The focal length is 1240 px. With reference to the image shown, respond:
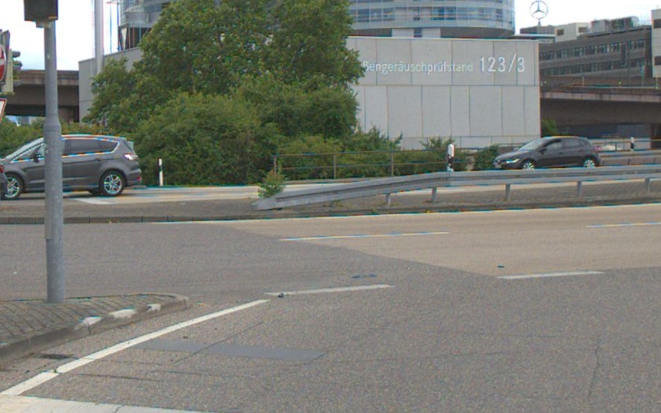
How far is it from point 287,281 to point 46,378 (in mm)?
6411

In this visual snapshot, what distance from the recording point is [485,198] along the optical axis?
2872 cm

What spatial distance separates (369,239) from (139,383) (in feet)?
39.7

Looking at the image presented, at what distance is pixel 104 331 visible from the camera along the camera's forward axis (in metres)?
9.80

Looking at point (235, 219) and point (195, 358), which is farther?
point (235, 219)

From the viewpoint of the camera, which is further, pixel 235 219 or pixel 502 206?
pixel 502 206

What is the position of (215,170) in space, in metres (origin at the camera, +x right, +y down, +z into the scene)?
(-4.76, -1.43, 51.23)

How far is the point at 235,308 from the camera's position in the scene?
37.9 ft

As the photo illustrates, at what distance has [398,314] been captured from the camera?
11.2 meters

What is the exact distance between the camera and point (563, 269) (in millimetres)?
15159

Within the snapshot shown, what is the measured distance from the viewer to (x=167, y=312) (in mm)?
11085

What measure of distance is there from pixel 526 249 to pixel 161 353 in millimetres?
9882

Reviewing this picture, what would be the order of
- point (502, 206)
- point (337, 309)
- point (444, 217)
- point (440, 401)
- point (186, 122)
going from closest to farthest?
point (440, 401) < point (337, 309) < point (444, 217) < point (502, 206) < point (186, 122)

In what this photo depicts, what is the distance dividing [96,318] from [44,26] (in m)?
2.54

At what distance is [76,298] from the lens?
11.7m

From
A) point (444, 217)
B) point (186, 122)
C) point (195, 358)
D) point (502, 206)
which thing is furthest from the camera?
point (186, 122)

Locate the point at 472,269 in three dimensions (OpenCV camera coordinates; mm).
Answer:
(1687, 711, 15217)

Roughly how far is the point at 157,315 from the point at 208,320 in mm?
515

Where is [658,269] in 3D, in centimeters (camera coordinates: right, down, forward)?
(390, 70, 1541)

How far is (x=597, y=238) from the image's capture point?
1958cm

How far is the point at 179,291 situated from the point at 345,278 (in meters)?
2.10

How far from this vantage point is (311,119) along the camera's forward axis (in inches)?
2127

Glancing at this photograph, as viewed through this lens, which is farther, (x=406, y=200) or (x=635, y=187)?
(x=635, y=187)
